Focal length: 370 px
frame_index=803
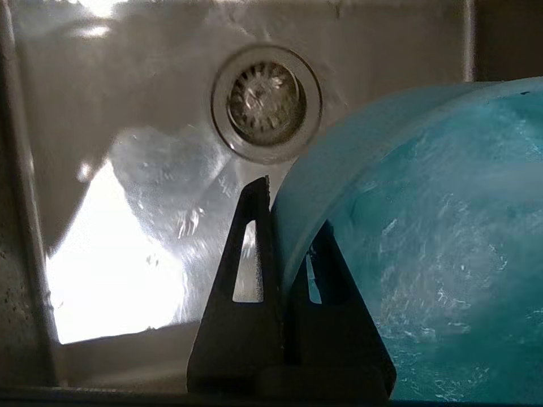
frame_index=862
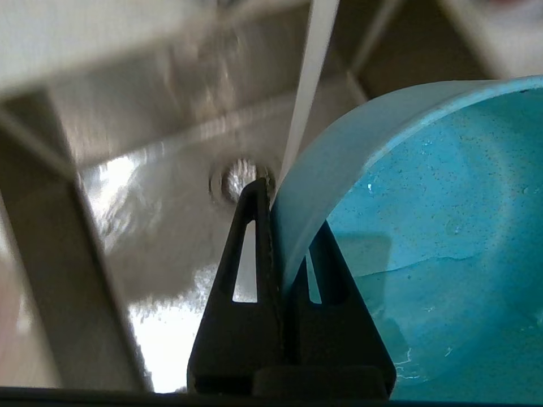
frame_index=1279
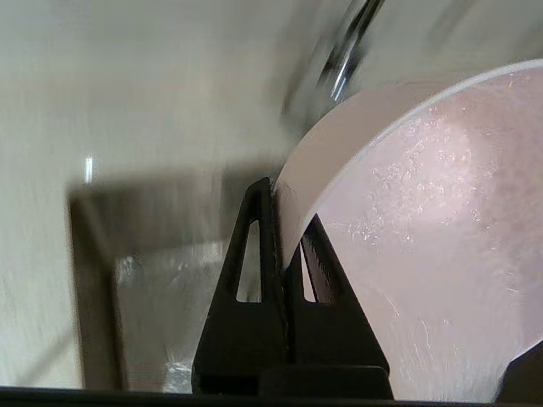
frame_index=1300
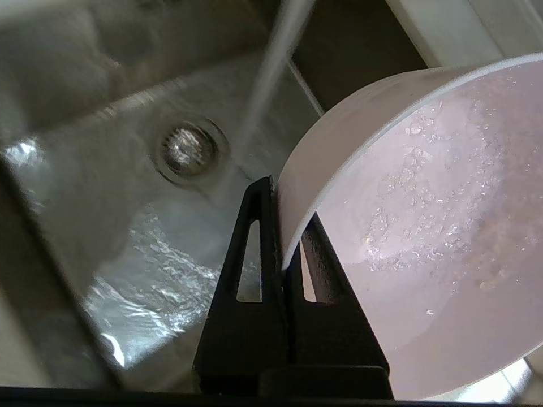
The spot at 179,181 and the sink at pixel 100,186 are 11.0 cm apart.
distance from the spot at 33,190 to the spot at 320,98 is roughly 46.0 cm
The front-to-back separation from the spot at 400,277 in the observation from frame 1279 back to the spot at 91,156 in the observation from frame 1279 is 17.7 cm.
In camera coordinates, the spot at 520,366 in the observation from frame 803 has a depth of 15.8 cm.
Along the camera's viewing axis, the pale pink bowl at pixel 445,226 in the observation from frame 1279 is 16.7 cm out.
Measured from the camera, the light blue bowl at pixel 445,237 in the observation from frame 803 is 17.1 cm away.
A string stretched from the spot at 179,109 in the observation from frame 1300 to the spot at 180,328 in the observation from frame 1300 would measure 31.8 cm.
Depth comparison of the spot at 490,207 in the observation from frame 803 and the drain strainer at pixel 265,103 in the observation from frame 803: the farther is the drain strainer at pixel 265,103 in the observation from frame 803.
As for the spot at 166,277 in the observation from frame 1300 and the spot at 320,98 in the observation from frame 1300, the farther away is the spot at 320,98 in the observation from frame 1300.
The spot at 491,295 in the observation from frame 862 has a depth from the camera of 16.1 cm.
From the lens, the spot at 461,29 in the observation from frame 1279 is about 50.7 cm away.
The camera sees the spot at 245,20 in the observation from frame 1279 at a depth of 40.9 cm.
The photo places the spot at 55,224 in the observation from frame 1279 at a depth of 30.0 cm.
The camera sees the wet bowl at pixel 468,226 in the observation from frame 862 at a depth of 16.2 cm.
